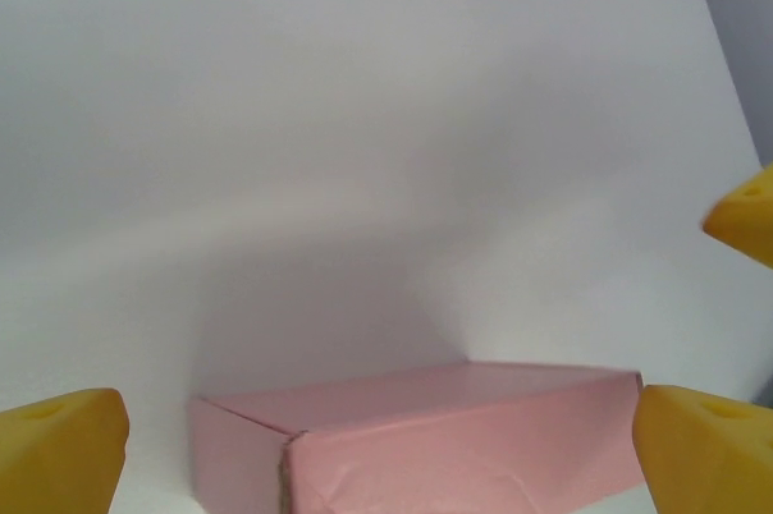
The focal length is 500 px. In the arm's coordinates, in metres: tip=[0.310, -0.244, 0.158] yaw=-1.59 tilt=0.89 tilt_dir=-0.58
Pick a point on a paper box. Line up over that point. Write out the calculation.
Paper box: at (271, 453)
Going straight down, the gripper lands at: (190, 385)
Offset right in the picture: about -0.001 m
Offset up in the picture: about -0.012 m
Picture right, in the arm's axes = (cos(yaw), sin(yaw)) = (cos(-1.59), sin(-1.59)) = (-0.019, -1.000)
Picture up, in the arm's axes = (-sin(yaw), cos(yaw)) = (1.000, -0.019)
Move = offset right * picture right + offset up * picture up = -0.001 * (-0.019, -1.000) + (-0.012) * (1.000, -0.019) = (-0.012, 0.001) m
Target = tip + move = (0.310, -0.244) + (-0.012, 0.001) = (0.298, -0.243) m
Distance to move = sqrt((-0.012)^2 + 0.001^2) = 0.012 m
Lined up already (within 0.02 m)? 0.012 < 0.02, so yes
